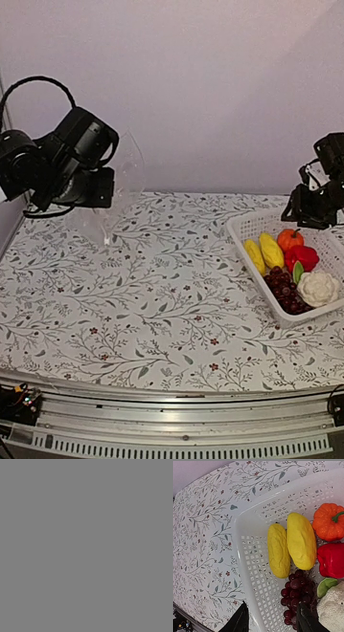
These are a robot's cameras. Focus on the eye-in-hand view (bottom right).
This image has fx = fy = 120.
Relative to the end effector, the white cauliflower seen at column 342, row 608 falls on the right.
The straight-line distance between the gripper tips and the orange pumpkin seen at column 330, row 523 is 183 millimetres.
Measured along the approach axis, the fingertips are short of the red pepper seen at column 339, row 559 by 95 millimetres.
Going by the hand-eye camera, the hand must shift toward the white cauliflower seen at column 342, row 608 down.
